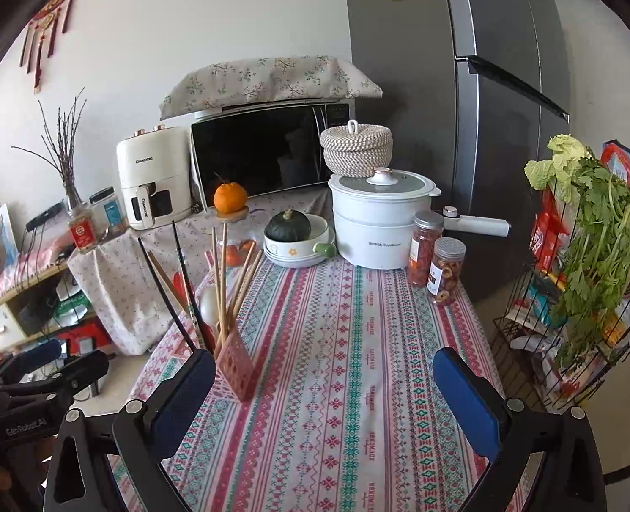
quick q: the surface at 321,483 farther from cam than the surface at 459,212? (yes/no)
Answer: No.
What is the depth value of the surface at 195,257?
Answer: About 748 millimeters.
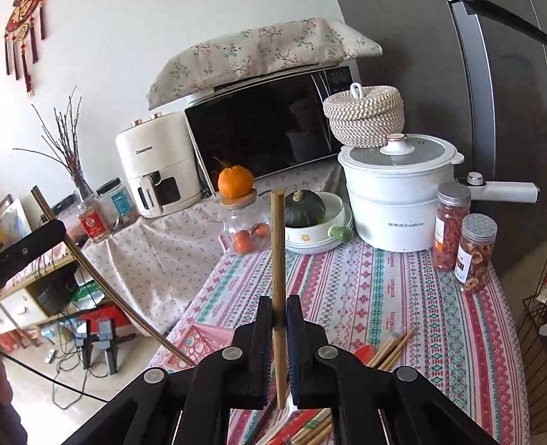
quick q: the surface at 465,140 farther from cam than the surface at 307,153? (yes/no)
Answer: No.
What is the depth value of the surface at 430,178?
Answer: About 337 millimeters.
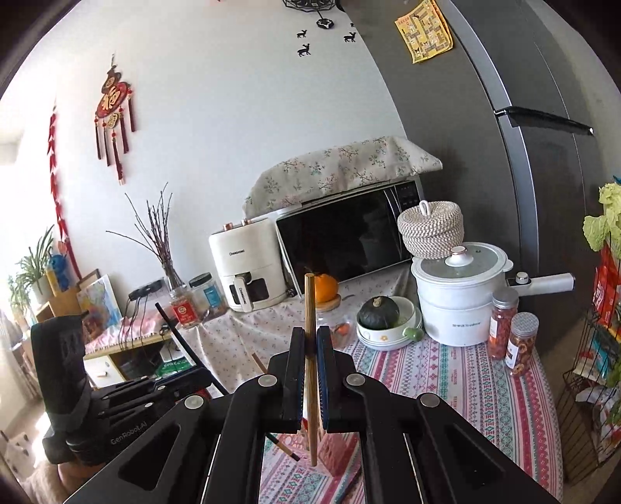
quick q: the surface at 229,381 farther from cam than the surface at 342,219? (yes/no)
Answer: Yes.
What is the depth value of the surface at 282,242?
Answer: About 673 millimeters.
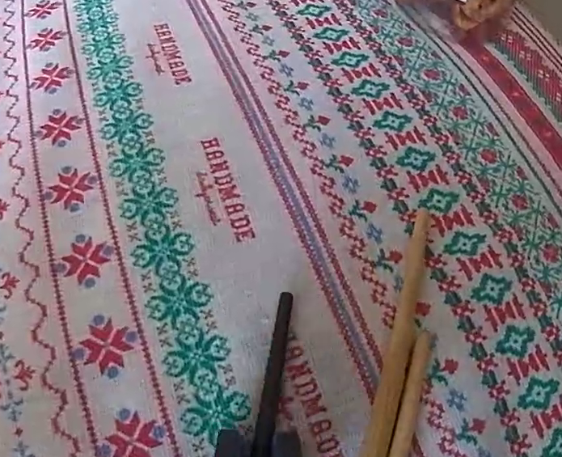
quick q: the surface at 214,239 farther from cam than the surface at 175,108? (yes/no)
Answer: No.
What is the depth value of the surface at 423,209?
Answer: About 159 millimeters.
